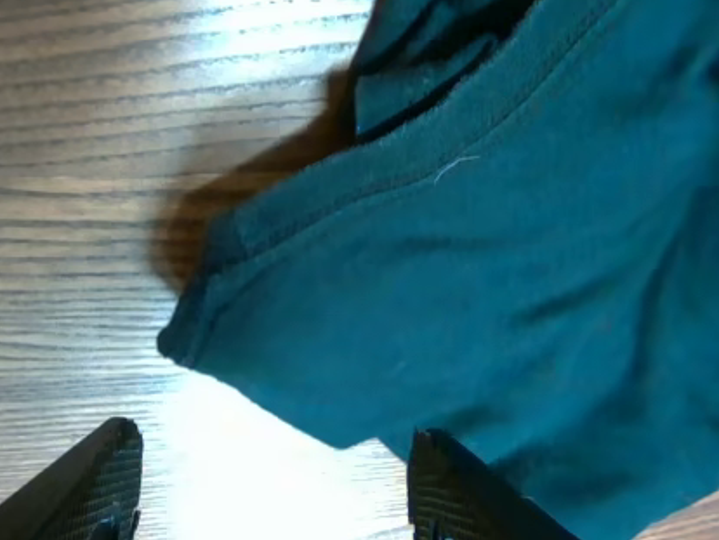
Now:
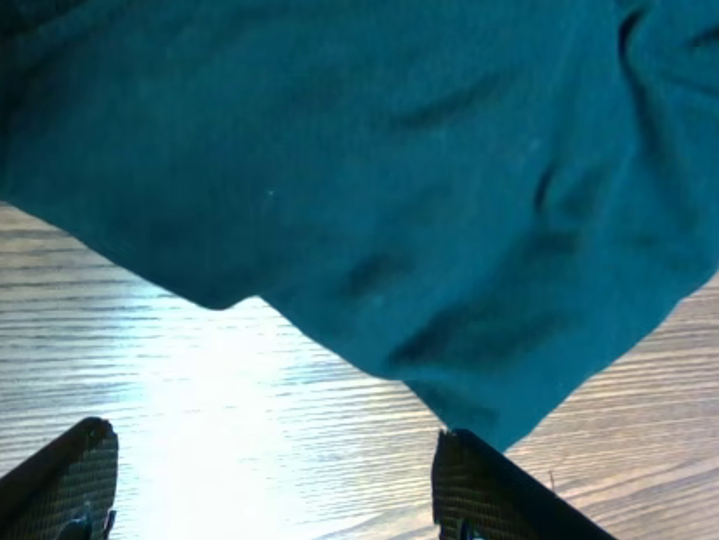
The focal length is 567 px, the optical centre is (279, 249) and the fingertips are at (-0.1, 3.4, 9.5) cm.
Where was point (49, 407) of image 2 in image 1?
[110, 395]
